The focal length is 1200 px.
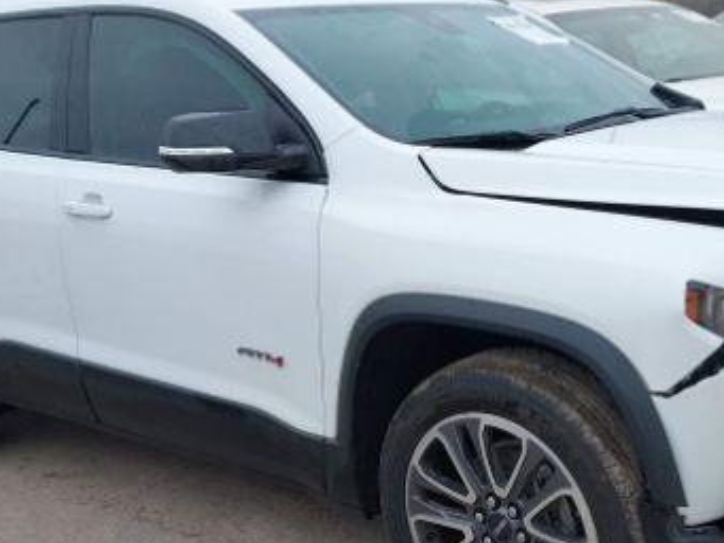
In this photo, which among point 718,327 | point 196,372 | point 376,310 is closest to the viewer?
point 718,327

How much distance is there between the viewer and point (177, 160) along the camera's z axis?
329 centimetres

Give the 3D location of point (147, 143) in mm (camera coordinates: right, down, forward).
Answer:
(-681, -409, 3930)

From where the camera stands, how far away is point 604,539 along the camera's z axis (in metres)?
2.77

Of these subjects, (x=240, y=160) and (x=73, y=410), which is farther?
(x=73, y=410)

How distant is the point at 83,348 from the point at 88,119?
775 millimetres

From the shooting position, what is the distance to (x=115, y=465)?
5.00 meters

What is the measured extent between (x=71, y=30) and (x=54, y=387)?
1252 mm

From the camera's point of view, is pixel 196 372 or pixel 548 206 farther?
pixel 196 372

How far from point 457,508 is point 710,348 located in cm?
93

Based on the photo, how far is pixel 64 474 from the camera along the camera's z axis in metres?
4.95

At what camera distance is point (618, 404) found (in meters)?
2.68

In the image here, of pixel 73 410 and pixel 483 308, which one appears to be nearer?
pixel 483 308

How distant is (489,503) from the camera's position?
3066mm

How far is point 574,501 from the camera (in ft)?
9.40

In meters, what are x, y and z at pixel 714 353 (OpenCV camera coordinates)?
(0.76, 0.18, 2.53)

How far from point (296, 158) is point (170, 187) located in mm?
561

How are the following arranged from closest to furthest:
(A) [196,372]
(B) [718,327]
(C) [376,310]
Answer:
(B) [718,327] → (C) [376,310] → (A) [196,372]

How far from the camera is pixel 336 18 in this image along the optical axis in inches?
152

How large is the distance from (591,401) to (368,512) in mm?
956

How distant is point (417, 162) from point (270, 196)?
495 millimetres

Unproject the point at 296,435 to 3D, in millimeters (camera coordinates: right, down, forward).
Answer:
(-190, 480, 3504)

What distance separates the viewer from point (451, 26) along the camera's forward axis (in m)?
4.07
